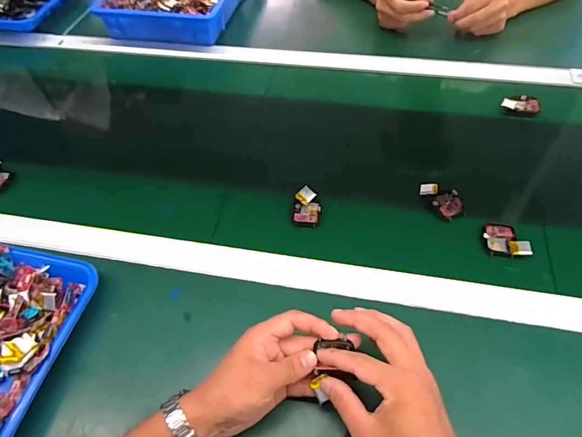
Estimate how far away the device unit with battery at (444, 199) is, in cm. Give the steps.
Edges: (427, 182), (460, 215)
True size ~ 6.2 cm
Apparent size = sqrt((460 - 427)**2 + (215 - 182)**2) = 47 px
Focal length ~ 430 px
Distance from the camera = focal length * true size / apparent size = 430 * 6.2 / 47 = 56.7 cm
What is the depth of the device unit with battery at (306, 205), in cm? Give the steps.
Edges: (306, 185), (306, 226)
True size ~ 5.5 cm
Apparent size = 226 - 185 = 41 px
Distance from the camera = focal length * true size / apparent size = 430 * 5.5 / 41 = 57.7 cm
